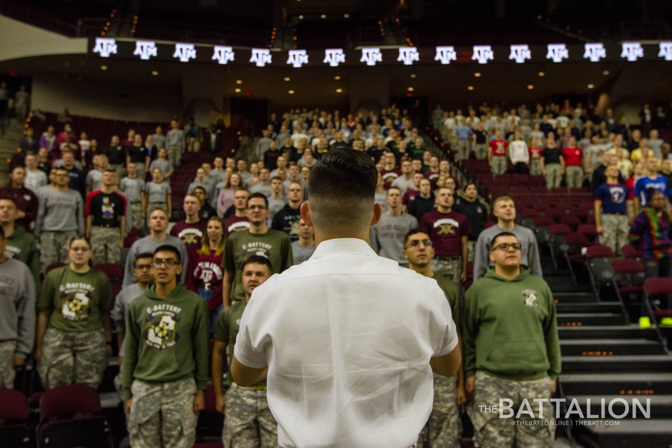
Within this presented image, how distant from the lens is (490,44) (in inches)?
709

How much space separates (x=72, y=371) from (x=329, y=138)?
323 inches

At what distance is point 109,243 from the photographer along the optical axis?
5887 mm

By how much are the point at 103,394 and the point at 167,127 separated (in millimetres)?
16054

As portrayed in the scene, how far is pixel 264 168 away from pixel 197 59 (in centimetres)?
945

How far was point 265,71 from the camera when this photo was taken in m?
17.2

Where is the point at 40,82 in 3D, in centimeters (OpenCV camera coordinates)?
(-1075, -516, 1738)

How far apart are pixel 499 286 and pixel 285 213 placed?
8.18 feet

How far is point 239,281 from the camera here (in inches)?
147

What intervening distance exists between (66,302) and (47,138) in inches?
359

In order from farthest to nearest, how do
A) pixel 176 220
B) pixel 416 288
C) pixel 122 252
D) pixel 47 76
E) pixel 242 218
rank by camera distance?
pixel 47 76
pixel 176 220
pixel 122 252
pixel 242 218
pixel 416 288

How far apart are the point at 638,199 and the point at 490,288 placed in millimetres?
4953

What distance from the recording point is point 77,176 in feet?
21.4

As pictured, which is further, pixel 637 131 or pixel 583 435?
pixel 637 131

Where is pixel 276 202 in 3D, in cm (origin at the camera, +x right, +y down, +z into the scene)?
(-75, -28, 604)

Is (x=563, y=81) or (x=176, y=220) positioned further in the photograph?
(x=563, y=81)

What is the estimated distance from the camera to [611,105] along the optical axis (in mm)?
17734

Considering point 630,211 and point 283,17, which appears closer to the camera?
point 630,211

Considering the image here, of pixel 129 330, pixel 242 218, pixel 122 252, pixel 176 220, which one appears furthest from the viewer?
pixel 176 220

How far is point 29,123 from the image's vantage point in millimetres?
14344

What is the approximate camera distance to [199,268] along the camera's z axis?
4.53 meters

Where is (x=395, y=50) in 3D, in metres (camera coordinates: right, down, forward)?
(1.99, -5.75, 15.85)

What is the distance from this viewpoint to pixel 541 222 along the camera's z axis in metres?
7.54
